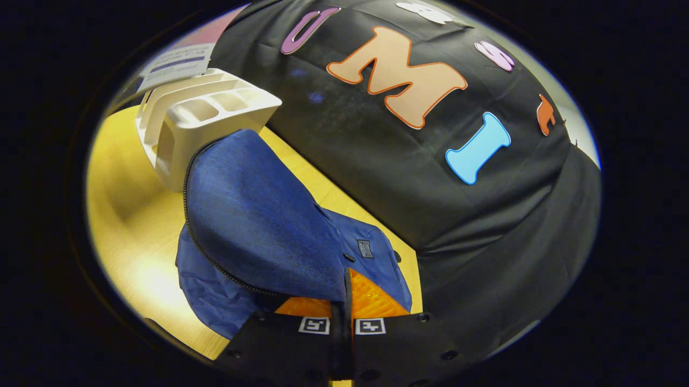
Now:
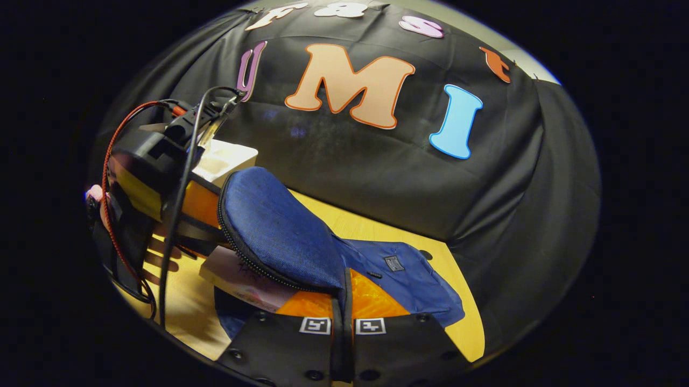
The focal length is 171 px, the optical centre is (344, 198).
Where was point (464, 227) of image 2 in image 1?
[438, 244]
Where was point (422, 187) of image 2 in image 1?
[417, 193]
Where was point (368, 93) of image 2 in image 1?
[411, 89]
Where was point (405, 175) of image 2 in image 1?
[407, 175]
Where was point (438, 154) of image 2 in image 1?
[447, 169]
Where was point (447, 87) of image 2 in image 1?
[486, 114]
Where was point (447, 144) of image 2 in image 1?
[459, 164]
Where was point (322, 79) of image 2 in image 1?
[373, 60]
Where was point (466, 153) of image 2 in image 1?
[472, 180]
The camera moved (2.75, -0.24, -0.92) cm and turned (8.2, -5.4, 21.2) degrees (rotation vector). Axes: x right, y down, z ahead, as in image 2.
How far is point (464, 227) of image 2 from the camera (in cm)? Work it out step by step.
Match in image 1: (438, 244)
Lens distortion: too large to triangulate
Depth by eye ≈ 57.9 cm
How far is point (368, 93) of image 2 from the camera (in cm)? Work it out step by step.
Match in image 1: (411, 89)
Lens distortion: too large to triangulate
Depth by eye ≈ 44.3 cm
